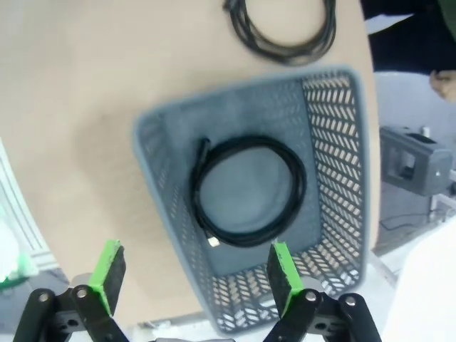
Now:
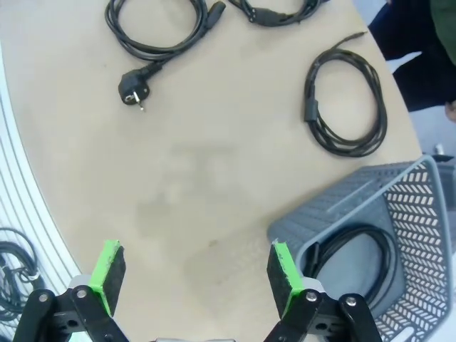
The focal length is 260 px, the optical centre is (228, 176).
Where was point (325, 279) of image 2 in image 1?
[217, 187]
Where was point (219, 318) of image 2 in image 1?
[101, 197]
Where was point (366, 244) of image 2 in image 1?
[274, 163]
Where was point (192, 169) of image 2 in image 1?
[99, 40]
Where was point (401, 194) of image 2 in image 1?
[325, 117]
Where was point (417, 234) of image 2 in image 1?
[337, 170]
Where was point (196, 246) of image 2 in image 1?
[88, 116]
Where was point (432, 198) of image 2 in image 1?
[354, 125]
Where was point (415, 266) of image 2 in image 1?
[332, 212]
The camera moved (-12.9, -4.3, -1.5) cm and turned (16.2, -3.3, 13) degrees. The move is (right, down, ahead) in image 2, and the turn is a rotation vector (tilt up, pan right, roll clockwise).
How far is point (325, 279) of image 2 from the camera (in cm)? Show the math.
Same point in image 1: (217, 187)
Lens distortion: too large to triangulate
Estimated depth ≈ 36.0 cm
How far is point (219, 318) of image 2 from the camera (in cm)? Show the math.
Same point in image 1: (101, 197)
Lens distortion: too large to triangulate
Estimated depth ≈ 34.1 cm
